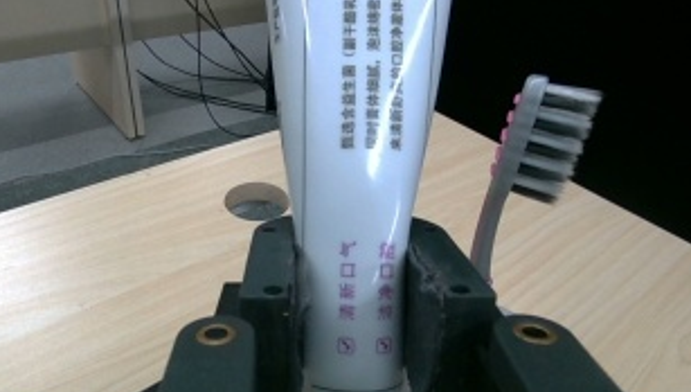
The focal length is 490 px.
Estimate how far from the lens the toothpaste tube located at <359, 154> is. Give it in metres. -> 0.088 m
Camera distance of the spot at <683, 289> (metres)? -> 0.350 m
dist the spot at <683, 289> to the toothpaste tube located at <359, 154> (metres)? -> 0.356 m
